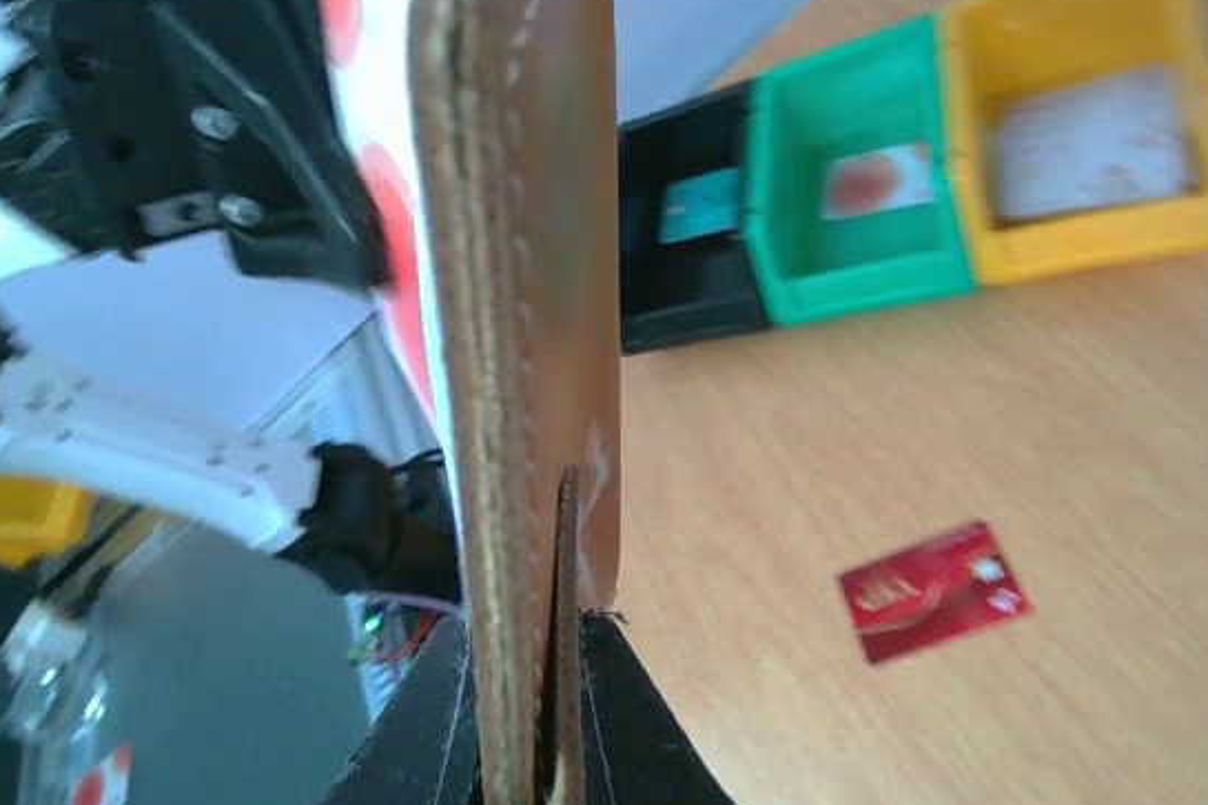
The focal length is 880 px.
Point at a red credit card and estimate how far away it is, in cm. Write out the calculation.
Pixel: (947, 588)
Edges: (854, 620), (1006, 564)
Span in pixels = √((1006 − 854)² + (620 − 564)²) = 162 px
Physical span ≈ 8.2 cm
Distance from the camera = focal length × physical span / span in pixels = 880 × 8.2 / 162 = 44.5 cm
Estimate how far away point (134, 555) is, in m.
0.97
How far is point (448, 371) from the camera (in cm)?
6.5
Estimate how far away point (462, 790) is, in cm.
6.3
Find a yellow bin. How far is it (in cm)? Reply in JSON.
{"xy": [1113, 12], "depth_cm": 50.0}
